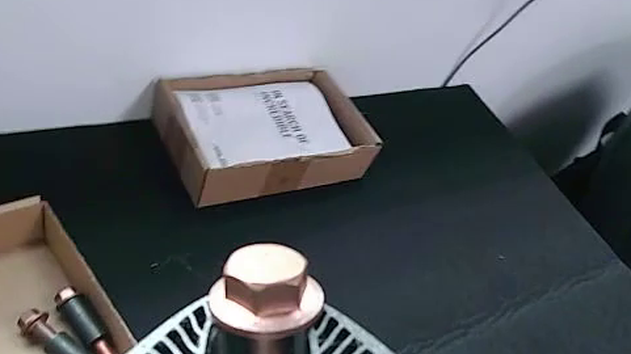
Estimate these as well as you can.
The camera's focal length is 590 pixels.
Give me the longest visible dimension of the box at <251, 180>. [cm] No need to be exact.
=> about 23 centimetres
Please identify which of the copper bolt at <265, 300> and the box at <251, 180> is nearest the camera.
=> the copper bolt
